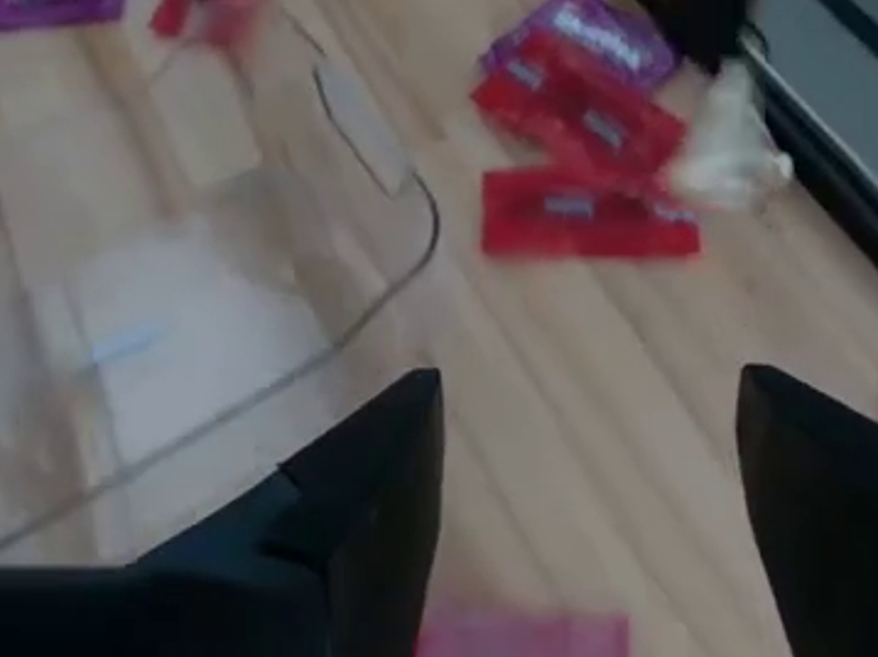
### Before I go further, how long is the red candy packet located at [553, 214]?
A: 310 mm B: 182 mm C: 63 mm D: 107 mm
D

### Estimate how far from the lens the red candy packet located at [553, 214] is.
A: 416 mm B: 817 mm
A

